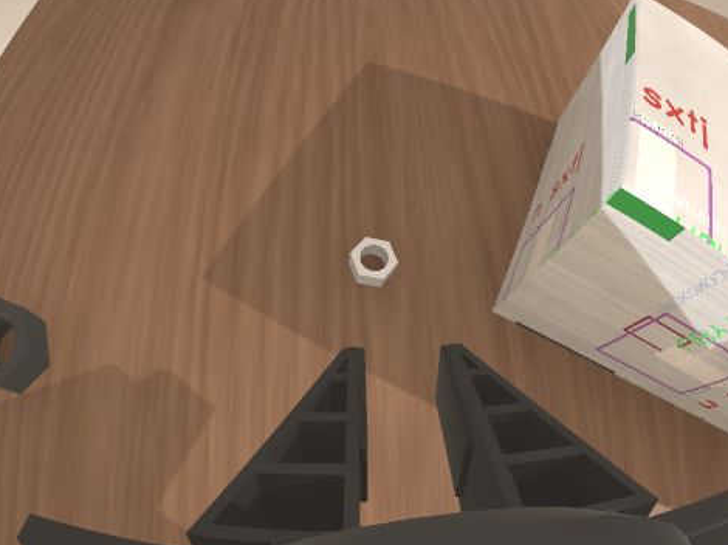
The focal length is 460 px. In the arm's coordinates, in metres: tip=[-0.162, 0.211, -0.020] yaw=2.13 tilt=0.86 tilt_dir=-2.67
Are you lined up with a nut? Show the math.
Nut: at (378, 251)
Going straight down, the gripper lands at: (369, 403)
Gap right in the picture ≈ 0.005 m
Gap up in the picture ≈ 0.058 m
Picture right, in the arm's axes = (cos(yaw), sin(yaw)) = (cos(2.13), sin(2.13)) = (-0.531, 0.848)
Picture up, in the arm's axes = (-sin(yaw), cos(yaw)) = (-0.848, -0.531)
Move = gap right · picture right + gap up · picture up = 0.005 · (-0.531, 0.848) + 0.058 · (-0.848, -0.531) = (-0.052, -0.027) m
Goal = tip + move = (-0.162, 0.211) + (-0.052, -0.027) = (-0.214, 0.184) m
Distance to move = √((-0.052)² + (-0.027)²) = 0.059 m
Lined up (within 0.02 m)? 0.059 ≥ 0.02, so no
